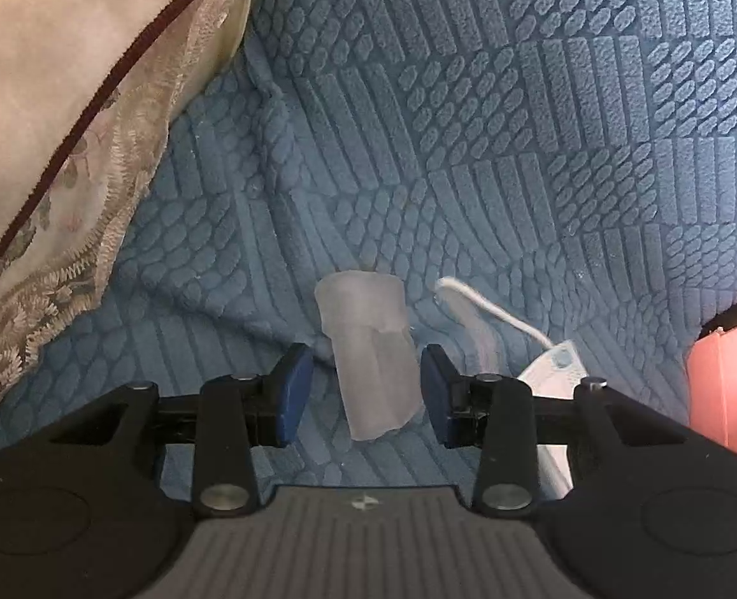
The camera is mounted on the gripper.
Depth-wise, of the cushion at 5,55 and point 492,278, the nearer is the cushion at 5,55.
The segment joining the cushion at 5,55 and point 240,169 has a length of 13.9 cm.
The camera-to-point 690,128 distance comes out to 19.2 cm.
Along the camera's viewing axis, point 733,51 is 15.1 cm out.
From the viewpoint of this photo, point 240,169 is 20.2 cm away.
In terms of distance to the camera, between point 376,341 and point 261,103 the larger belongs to point 261,103.
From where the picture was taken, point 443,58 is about 20.1 cm away.
